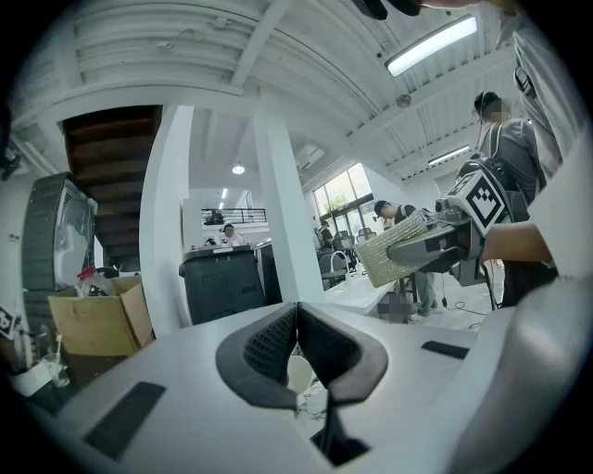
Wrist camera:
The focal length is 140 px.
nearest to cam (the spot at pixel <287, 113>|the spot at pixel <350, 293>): the spot at pixel <350, 293>
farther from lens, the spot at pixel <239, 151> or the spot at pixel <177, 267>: the spot at pixel <239, 151>
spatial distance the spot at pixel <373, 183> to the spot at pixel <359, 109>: 4.27 meters
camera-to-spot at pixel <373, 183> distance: 5.14 meters
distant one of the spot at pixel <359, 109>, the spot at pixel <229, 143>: the spot at pixel <229, 143>
